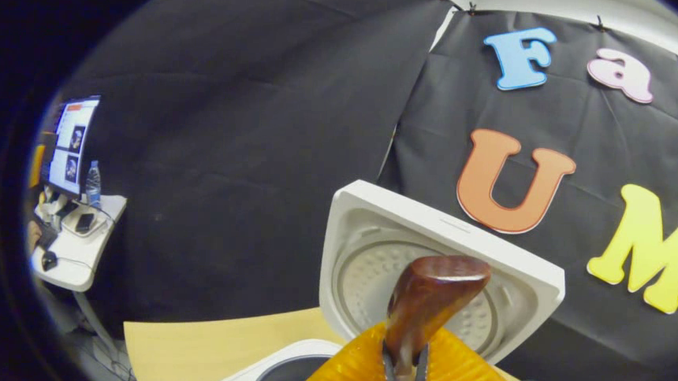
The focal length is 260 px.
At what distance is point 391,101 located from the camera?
0.77 meters

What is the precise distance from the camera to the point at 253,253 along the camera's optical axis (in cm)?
100.4

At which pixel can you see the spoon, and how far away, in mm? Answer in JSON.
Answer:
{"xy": [436, 289], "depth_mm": 73}

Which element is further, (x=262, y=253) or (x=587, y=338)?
(x=262, y=253)

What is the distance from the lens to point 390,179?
2.656 ft

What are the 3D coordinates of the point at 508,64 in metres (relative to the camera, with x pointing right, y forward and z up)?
(0.476, 0.560, 0.474)

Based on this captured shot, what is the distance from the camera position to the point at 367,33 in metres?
0.80

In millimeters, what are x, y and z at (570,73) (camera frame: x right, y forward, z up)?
(665, 455, 473)

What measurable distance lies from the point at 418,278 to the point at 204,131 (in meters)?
1.06

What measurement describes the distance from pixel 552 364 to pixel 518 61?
104.1 centimetres

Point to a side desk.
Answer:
(80,249)

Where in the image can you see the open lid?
(526, 274)

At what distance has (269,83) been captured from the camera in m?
0.96

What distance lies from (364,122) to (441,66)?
1.107 ft

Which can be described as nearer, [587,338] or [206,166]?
[587,338]

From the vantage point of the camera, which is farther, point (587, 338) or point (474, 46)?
point (474, 46)

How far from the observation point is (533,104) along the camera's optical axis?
530mm

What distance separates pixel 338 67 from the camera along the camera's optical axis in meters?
0.86

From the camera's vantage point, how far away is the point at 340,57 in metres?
0.85

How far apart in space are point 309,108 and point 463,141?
559 millimetres
